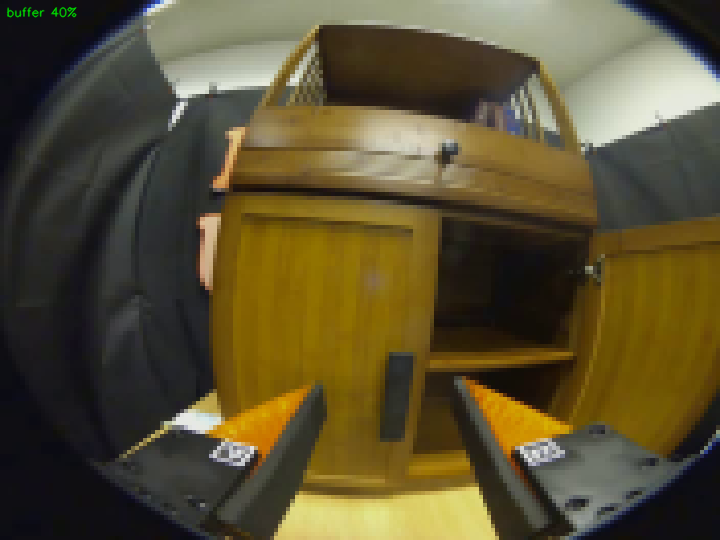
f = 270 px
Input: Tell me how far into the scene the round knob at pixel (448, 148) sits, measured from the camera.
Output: 294 millimeters
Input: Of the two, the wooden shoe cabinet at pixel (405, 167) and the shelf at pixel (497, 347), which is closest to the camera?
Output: the wooden shoe cabinet
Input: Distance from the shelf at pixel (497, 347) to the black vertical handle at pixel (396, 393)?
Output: 217 millimeters
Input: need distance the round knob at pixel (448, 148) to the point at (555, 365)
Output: 447 millimeters
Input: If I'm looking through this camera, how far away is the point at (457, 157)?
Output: 308 millimeters
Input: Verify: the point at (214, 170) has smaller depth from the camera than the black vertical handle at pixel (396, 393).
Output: no
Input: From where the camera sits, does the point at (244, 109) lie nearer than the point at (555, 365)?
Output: no
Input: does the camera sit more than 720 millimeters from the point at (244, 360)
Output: no
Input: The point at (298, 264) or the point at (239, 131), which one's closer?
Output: the point at (298, 264)
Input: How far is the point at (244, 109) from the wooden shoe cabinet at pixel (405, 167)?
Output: 1000 millimeters
